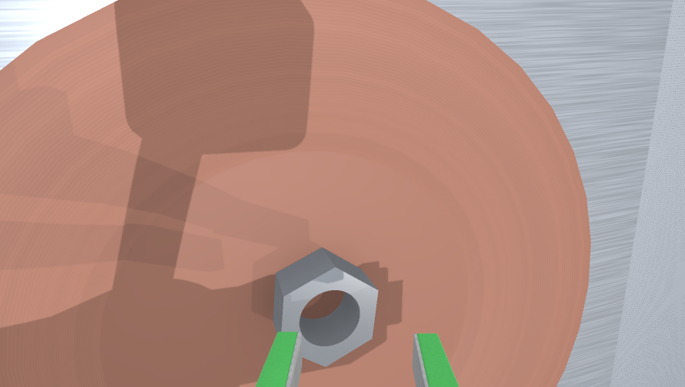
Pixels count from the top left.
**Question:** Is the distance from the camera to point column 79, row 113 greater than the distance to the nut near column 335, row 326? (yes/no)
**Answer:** No.

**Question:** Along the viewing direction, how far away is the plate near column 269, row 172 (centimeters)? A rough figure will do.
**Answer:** It's about 13 cm away.

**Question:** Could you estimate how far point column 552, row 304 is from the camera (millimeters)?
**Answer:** Around 175 mm.

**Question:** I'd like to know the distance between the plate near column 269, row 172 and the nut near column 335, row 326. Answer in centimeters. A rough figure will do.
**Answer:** The distance is about 6 cm.

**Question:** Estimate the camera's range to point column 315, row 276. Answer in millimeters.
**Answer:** About 130 mm.

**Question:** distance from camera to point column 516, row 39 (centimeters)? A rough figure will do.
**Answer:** Roughly 15 cm.

